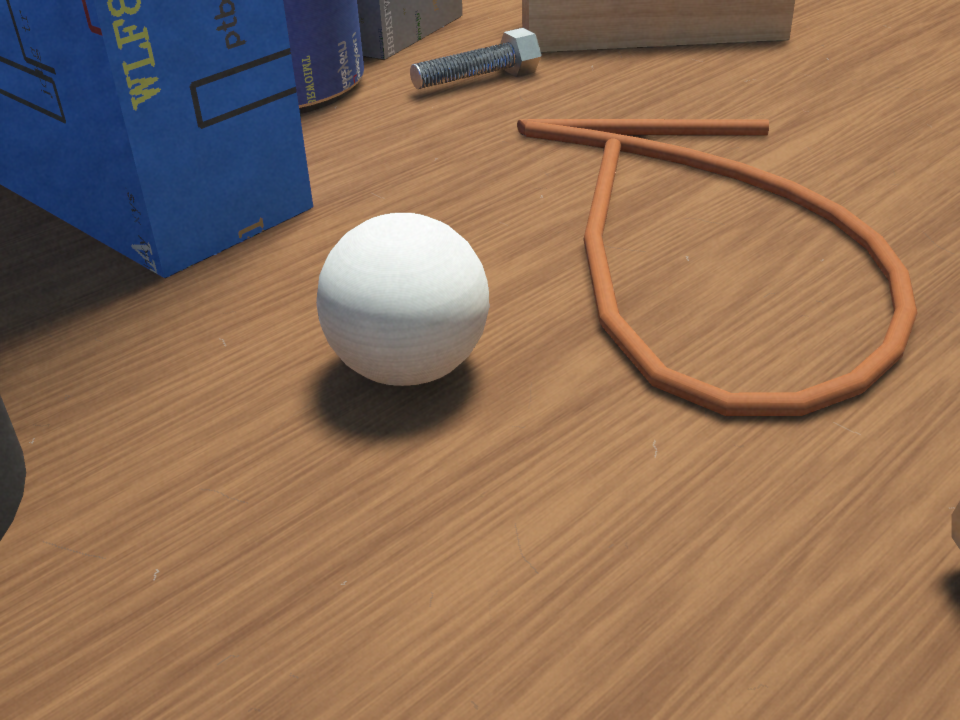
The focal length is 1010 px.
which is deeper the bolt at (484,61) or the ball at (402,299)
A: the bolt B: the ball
A
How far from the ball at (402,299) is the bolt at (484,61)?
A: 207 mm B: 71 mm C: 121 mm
A
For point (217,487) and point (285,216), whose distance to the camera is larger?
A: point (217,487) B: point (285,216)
B
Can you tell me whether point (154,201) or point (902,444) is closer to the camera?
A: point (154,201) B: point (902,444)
B
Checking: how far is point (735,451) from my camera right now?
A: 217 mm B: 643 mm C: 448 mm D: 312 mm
A
